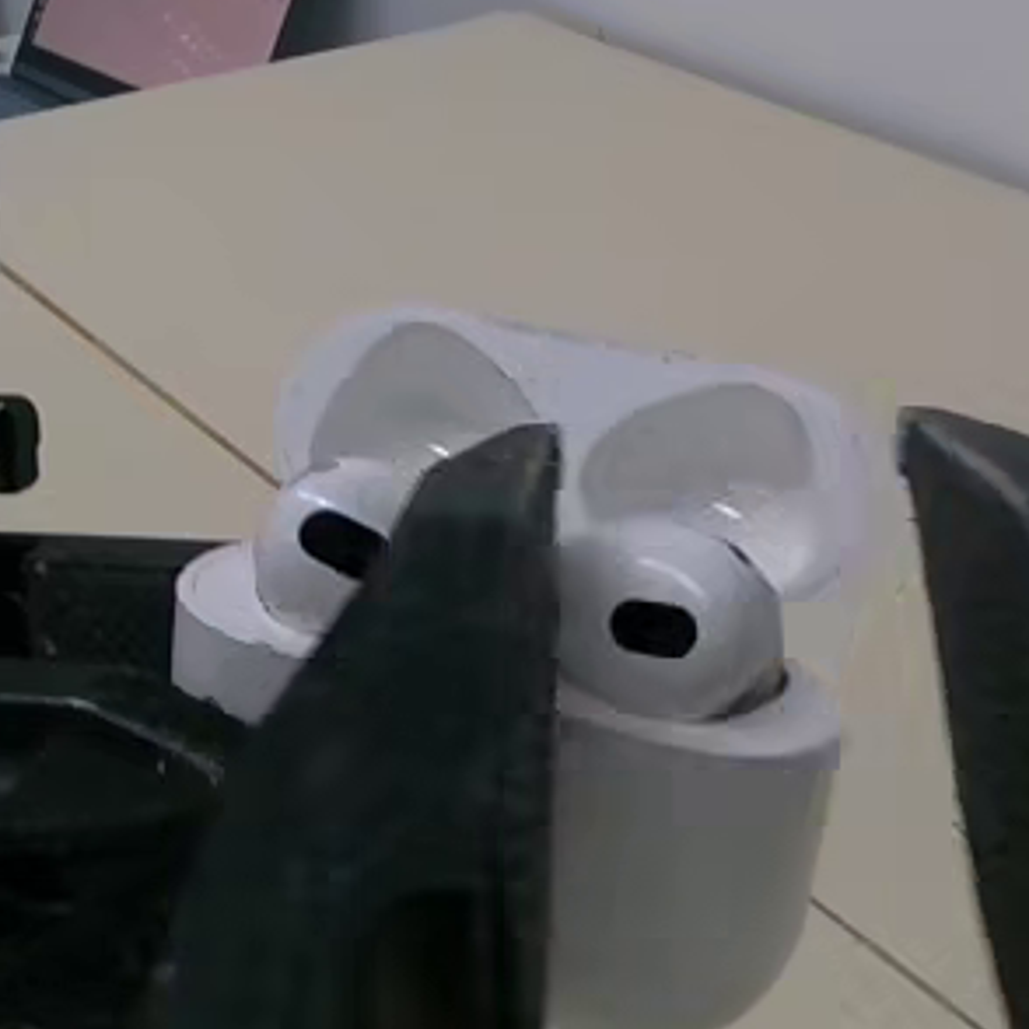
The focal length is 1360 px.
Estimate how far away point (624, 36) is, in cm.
84.1
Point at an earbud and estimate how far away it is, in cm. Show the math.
Pixel: (673, 635)
Endpoints: (670, 523), (670, 715)
Apparent size = 715 - 523 = 192 px
Actual size: about 1.3 cm
Distance from the camera = focal length * actual size / apparent size = 1360 * 1.3 / 192 = 9.2 cm
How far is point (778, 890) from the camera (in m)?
0.100
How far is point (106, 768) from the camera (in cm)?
8.9
